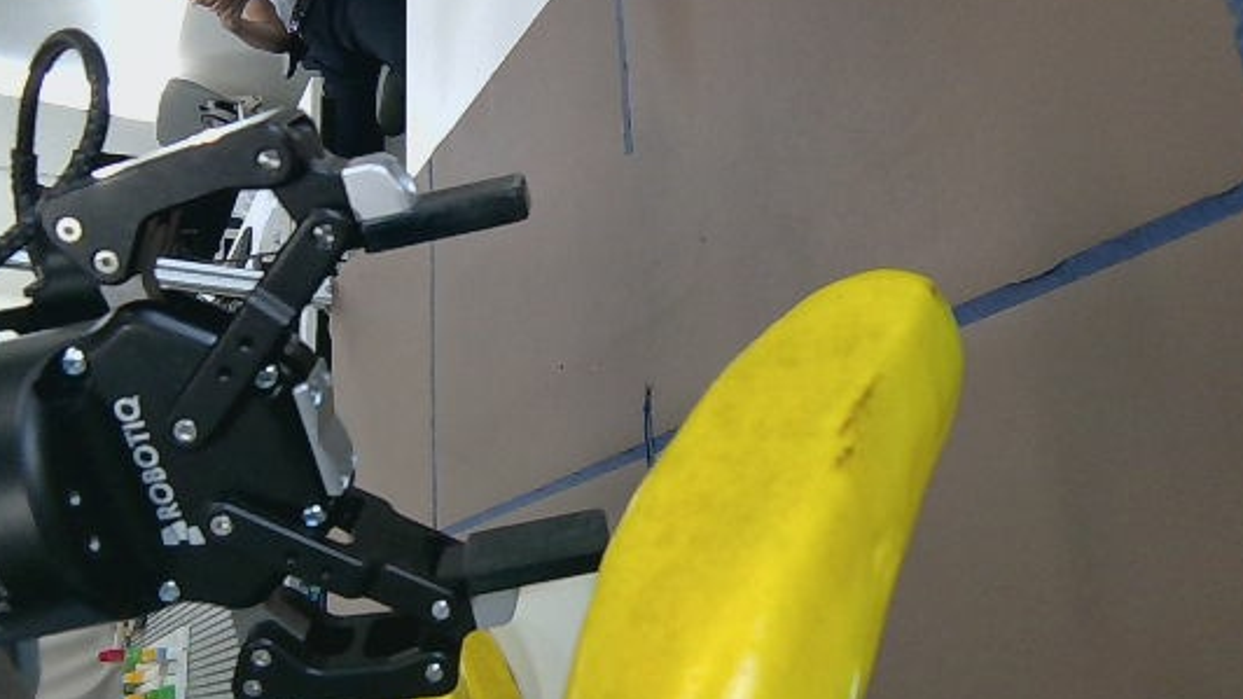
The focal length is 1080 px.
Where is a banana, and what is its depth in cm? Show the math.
Location: (751, 562)
Opposite edges: (601, 567), (877, 647)
Size in pixels = √((877 − 601)² + (647 − 567)²) = 287 px
True size ≈ 3.9 cm
Depth = focal length × true size / size in pixels = 1080 × 3.9 / 287 = 14.7 cm
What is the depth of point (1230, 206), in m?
0.358
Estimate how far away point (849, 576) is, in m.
0.143
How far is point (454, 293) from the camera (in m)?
1.030
